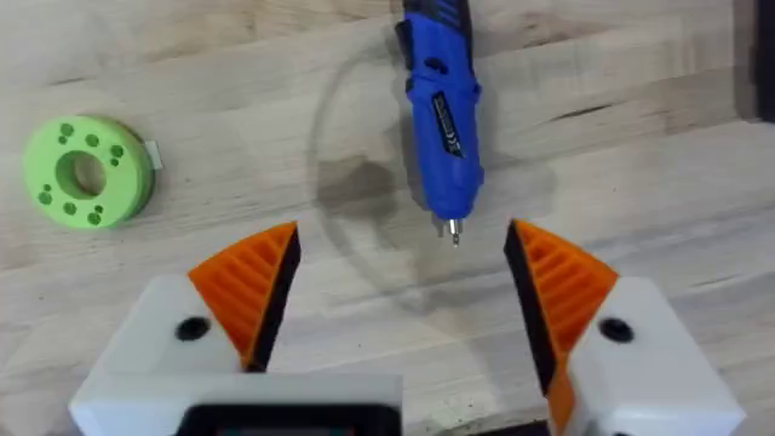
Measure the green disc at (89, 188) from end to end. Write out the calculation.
Physical size ~ 8.6 cm
Edge pixels: (89, 116), (89, 228)
Size in pixels = 228 - 116 = 112 px
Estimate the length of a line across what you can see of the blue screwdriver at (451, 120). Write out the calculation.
Physical size ~ 4.4 cm
Edge pixels: (415, 125), (475, 117)
Size in pixels = sqrt((475 - 415)**2 + (125 - 117)**2) = 61 px
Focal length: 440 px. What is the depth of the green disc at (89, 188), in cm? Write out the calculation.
Depth = focal length * physical size / size in pixels = 440 * 8.6 / 112 = 33.8 cm
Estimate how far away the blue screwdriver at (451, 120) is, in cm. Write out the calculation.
Depth = focal length * physical size / size in pixels = 440 * 4.4 / 61 = 31.7 cm
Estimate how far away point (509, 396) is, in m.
0.411
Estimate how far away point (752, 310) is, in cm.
40.3
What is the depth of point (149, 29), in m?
0.338
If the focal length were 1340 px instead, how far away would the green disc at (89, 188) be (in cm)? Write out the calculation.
Depth = focal length * physical size / size in pixels = 1340 * 8.6 / 112 = 102.9 cm
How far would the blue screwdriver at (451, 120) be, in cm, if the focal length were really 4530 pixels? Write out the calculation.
Depth = focal length * physical size / size in pixels = 4530 * 4.4 / 61 = 326.8 cm
